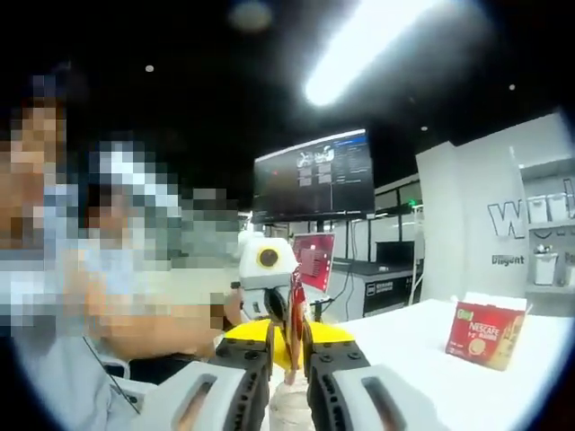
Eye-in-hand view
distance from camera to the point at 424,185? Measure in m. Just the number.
2.26
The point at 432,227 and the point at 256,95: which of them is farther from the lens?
point at 432,227
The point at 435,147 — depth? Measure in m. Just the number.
2.00
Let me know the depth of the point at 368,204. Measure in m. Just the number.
0.62
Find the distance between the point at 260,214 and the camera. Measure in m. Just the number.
0.93
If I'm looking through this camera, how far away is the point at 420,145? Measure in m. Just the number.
2.13
